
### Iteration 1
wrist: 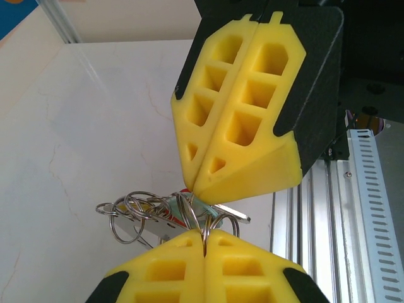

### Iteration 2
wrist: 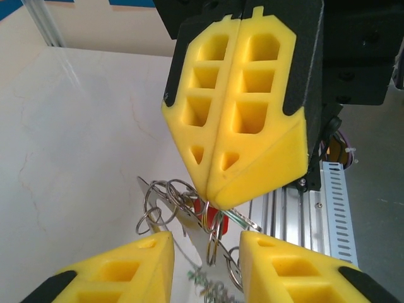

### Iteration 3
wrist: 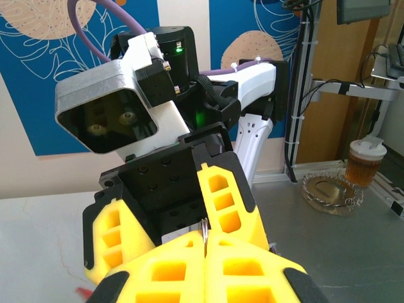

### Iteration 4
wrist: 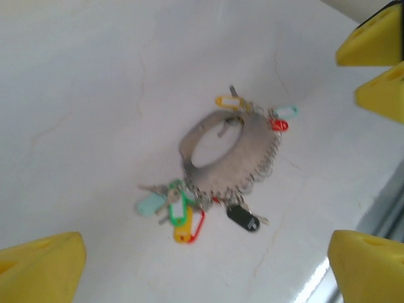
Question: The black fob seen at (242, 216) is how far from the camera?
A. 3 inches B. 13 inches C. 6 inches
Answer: B.

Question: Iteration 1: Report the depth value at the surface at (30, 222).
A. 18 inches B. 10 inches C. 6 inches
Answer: A.

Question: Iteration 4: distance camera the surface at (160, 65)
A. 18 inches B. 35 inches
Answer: A.

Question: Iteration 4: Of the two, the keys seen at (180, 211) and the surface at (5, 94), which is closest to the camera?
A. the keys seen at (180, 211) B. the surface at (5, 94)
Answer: A.

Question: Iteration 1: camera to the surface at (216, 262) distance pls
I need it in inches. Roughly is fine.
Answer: 3 inches

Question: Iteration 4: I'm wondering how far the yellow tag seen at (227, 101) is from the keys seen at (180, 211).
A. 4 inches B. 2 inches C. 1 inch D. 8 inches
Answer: D.

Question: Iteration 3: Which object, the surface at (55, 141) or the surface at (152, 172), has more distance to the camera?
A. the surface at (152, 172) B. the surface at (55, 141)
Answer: B.

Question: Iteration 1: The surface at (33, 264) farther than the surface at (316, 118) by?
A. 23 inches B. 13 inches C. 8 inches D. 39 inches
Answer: B.

